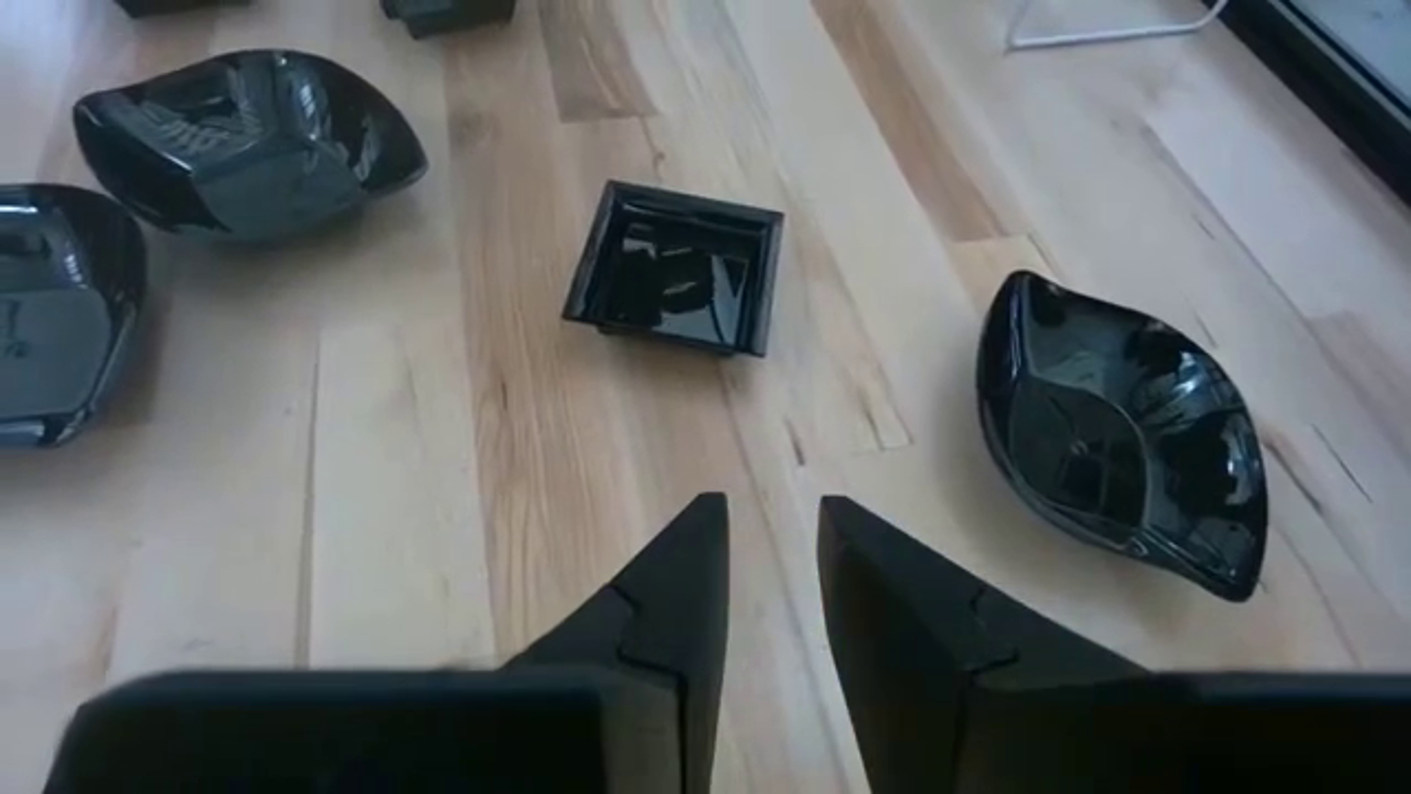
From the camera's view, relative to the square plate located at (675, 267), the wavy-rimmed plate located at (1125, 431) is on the right.
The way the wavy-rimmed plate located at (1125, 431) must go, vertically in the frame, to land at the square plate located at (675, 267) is up.
